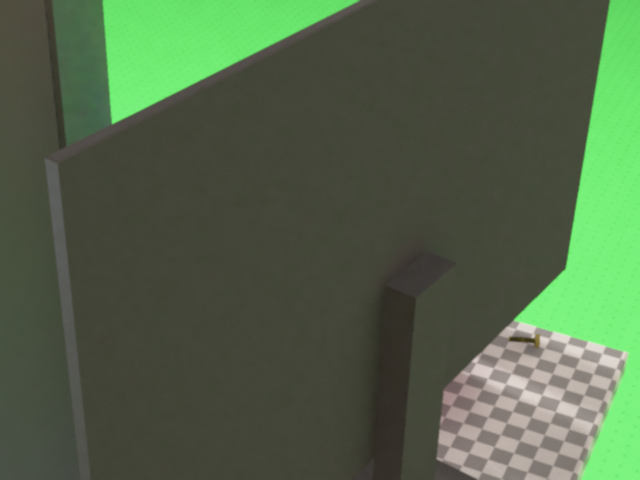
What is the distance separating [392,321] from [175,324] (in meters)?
0.239

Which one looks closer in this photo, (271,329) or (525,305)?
(271,329)

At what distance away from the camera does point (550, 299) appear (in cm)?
253.0

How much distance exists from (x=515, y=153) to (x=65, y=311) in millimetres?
477

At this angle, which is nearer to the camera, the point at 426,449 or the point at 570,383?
the point at 426,449

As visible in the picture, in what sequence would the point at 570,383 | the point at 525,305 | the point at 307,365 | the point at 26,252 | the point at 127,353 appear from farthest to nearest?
the point at 570,383 → the point at 525,305 → the point at 307,365 → the point at 26,252 → the point at 127,353

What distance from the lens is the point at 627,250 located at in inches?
106.34

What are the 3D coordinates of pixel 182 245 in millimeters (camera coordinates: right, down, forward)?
(-71, 3, 615)

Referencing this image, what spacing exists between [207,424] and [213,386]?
2.5 cm

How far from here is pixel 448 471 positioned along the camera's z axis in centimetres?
105.7

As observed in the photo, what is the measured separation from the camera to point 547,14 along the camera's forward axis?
0.900m

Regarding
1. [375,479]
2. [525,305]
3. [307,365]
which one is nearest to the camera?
[307,365]

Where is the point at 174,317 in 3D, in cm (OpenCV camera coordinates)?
(-7.7, 4.1, 63.1)

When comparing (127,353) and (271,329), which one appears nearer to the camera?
(127,353)

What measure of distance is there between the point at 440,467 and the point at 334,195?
0.418m

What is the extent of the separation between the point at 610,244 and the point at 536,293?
1690 mm

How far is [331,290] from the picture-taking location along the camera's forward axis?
2.510ft

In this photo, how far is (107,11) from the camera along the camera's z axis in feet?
12.551

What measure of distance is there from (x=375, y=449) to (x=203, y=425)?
0.245 meters

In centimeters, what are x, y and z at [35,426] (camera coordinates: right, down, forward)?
(-17.4, 11.4, 72.9)

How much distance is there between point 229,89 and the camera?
0.602m

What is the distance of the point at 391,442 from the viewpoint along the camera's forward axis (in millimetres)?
891

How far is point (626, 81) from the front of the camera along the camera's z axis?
347.5 centimetres
